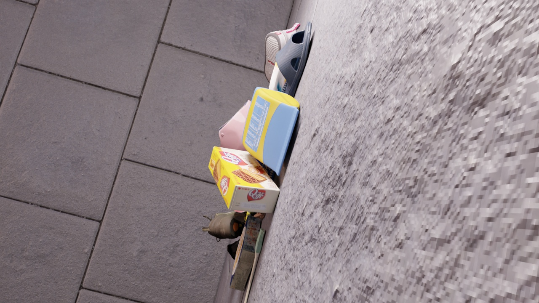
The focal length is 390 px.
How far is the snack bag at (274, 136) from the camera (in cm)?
91.7
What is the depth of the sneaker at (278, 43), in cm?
131.8
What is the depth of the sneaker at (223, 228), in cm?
132.8
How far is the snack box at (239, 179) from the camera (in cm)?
93.4
